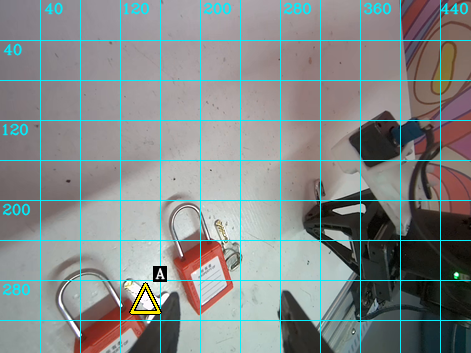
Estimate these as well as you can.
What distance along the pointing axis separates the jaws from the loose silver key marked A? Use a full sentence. Ignoring sideways offset, the loose silver key marked A is ahead of the fingertips along the approach axis by 5.3 cm.
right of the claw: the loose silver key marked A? No
